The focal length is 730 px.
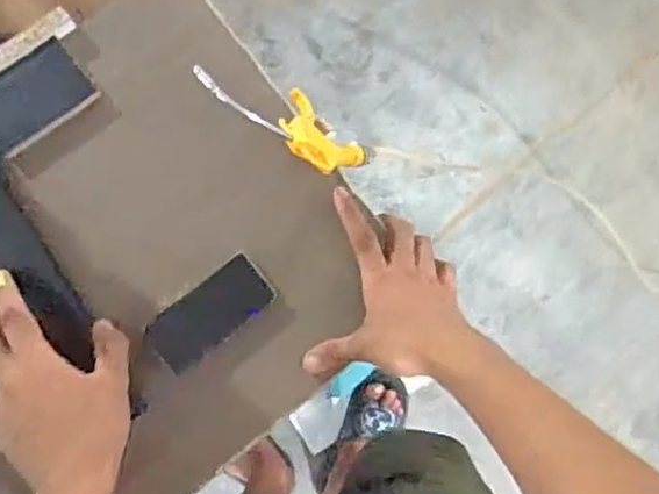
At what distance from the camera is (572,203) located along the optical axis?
1.49m

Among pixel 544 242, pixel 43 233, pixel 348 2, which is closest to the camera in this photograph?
pixel 43 233

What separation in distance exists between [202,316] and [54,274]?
12.6cm

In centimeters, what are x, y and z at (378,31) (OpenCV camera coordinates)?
(9.4, -41.5, 140.3)

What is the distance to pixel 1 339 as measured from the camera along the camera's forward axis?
0.54 m

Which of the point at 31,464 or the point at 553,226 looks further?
the point at 553,226

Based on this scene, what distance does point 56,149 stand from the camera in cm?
60.1

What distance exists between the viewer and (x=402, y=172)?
1.52 metres

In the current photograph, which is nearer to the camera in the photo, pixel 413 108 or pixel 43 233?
pixel 43 233

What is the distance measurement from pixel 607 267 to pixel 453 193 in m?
0.35

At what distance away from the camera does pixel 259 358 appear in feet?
2.09

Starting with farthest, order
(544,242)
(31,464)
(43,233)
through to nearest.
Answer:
(544,242)
(43,233)
(31,464)

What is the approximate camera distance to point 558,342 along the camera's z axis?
1.58 m

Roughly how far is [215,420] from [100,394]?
11.7 centimetres

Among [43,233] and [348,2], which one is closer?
[43,233]

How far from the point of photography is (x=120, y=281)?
60.8cm

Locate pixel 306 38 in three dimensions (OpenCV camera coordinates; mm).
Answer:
(-46, -409, 1425)

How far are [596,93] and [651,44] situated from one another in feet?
0.61

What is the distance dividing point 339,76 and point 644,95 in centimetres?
69.5

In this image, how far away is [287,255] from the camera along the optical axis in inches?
25.08

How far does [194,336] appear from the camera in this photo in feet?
2.02

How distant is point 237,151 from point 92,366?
0.21 meters

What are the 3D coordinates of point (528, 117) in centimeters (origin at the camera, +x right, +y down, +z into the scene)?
(41.9, -27.2, 154.1)
